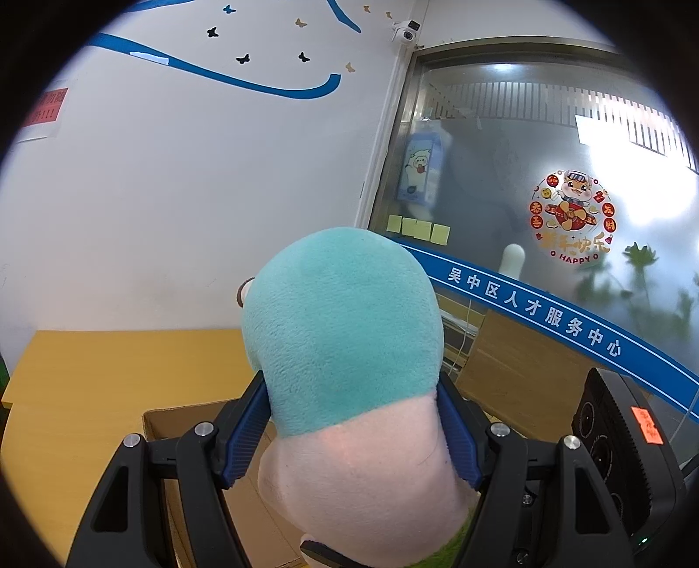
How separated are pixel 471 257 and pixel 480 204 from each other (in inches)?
7.74

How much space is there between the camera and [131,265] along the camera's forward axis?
64.6 cm

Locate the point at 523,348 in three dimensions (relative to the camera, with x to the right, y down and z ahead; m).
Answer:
(0.552, 0.147, 0.725)

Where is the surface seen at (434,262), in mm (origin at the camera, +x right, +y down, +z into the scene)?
(322, -152, 991)

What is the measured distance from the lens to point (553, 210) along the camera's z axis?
623 millimetres

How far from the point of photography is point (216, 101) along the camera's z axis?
0.603 m

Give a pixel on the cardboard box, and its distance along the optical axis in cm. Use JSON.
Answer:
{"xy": [174, 422], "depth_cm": 41.8}

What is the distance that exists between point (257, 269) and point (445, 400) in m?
0.944

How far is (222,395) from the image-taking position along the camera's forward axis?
0.602 meters

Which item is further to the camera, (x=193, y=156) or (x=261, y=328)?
(x=193, y=156)

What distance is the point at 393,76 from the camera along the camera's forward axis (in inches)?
35.86

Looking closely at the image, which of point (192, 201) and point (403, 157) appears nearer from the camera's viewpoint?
point (192, 201)

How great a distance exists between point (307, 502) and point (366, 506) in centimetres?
2.3

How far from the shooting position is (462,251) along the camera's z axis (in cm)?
90.3

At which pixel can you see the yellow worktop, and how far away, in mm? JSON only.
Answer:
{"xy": [122, 363], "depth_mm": 542}

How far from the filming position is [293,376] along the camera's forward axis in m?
0.097

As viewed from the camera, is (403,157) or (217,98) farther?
(403,157)

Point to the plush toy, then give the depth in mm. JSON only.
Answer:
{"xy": [345, 341], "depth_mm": 98}

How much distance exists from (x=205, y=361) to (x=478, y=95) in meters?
1.388

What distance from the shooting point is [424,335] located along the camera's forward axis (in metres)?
0.104
